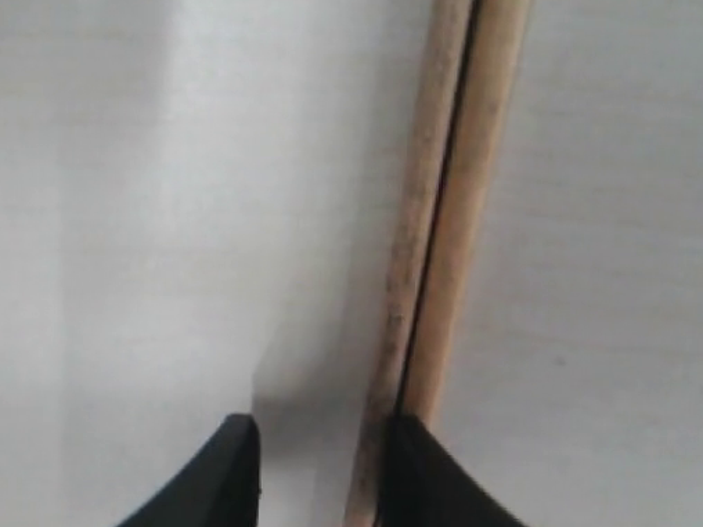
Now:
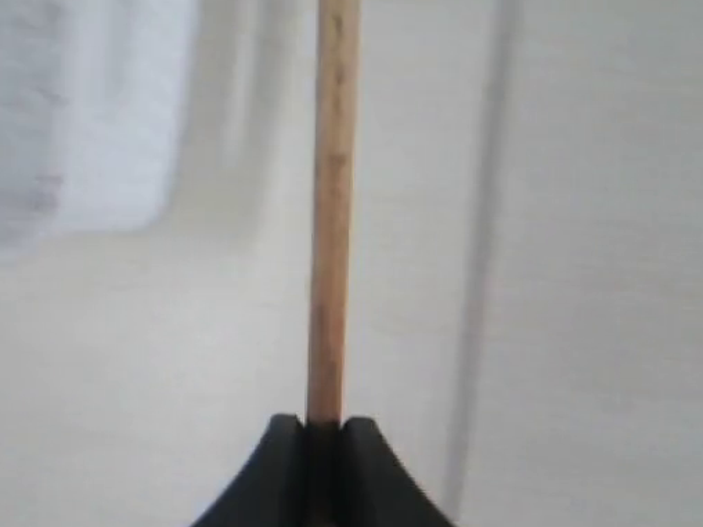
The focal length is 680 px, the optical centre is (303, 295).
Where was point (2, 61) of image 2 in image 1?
out of view
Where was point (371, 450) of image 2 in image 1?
on the gripper
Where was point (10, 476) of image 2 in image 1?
out of view
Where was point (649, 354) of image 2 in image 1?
out of view
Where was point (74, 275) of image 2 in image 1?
out of view
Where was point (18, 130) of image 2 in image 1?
out of view
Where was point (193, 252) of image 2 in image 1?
out of view
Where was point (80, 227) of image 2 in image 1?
out of view
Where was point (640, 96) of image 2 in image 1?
out of view
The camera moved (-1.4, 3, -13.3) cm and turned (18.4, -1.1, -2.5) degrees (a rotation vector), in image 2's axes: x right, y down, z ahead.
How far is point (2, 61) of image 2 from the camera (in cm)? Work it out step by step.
In image 1: out of view, so can't triangulate
Estimated depth ≈ 24.7 cm
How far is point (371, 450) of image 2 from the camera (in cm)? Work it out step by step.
In image 1: it moves with the camera, so can't triangulate
Estimated depth ≈ 10.2 cm
